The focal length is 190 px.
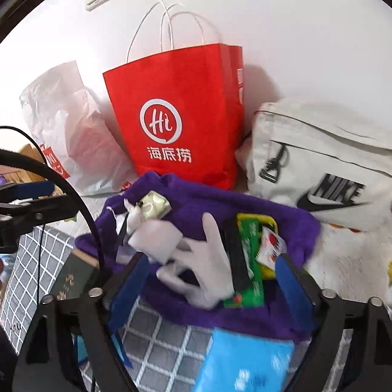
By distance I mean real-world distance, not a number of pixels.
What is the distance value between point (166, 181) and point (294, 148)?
0.248 meters

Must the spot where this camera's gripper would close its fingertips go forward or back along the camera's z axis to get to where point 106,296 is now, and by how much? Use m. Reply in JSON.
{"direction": "back", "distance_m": 0.064}

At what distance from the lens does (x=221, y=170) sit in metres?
0.317

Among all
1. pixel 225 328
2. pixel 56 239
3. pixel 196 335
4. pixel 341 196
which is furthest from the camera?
pixel 56 239

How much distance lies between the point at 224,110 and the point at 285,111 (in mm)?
97

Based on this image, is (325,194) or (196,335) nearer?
(196,335)

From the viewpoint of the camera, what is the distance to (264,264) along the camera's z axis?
212 mm

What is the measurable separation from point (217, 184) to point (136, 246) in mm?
181

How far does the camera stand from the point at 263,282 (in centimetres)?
22.0

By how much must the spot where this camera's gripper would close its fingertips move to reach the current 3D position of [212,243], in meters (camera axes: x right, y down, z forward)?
(0.009, 0.021, 0.120)

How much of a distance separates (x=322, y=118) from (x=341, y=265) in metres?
0.242

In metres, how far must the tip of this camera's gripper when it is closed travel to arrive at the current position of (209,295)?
0.107

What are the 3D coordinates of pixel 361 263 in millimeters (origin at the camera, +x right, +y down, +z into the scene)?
(279, 113, 206)

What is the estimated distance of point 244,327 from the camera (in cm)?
16.3

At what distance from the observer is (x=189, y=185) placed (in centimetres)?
35.4

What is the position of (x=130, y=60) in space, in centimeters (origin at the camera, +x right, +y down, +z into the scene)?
(-16.0, -31.7, 33.0)

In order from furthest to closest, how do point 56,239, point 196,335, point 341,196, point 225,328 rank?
point 56,239 → point 341,196 → point 196,335 → point 225,328

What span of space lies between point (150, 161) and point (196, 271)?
24.8cm

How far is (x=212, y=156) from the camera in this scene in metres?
0.303

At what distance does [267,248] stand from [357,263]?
180 millimetres

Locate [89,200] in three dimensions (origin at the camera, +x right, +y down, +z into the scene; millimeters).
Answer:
(-277, 8, 428)

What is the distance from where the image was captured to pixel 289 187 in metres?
0.268

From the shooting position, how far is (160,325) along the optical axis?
206 millimetres

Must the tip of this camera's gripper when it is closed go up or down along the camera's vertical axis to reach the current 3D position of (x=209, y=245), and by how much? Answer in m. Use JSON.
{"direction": "down", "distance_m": 0.024}

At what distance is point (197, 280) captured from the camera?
22.2 centimetres

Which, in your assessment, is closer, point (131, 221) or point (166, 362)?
point (166, 362)
